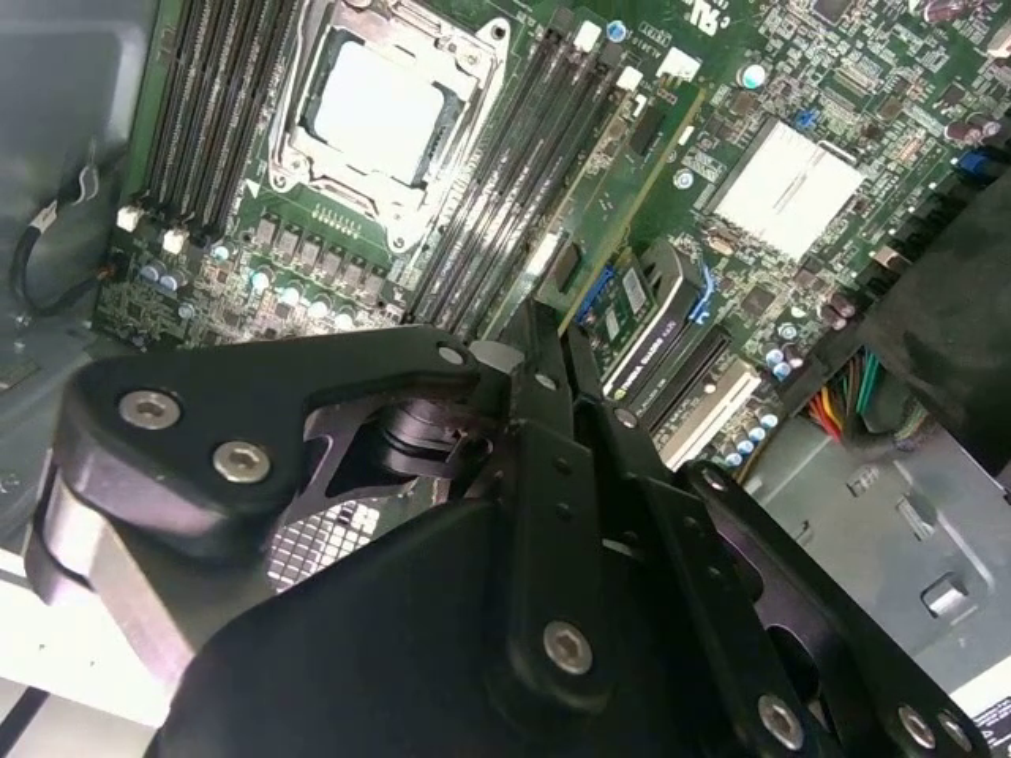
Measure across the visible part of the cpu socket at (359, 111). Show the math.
Real size ≈ 7.9 cm
Endpoints: (282, 91), (475, 142)
Size in the image = √((475 - 282)² + (142 - 91)²) = 200 px
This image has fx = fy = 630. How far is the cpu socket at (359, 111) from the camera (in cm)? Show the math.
Distance from the camera = focal length · real size / size in the image = 630 · 7.9 / 200 = 24.9 cm
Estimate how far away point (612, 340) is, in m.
0.234
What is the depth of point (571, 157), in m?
0.256
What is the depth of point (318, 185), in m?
0.265
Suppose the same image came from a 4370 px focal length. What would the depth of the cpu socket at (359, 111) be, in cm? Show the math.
Distance from the camera = focal length · real size / size in the image = 4370 · 7.9 / 200 = 172.6 cm
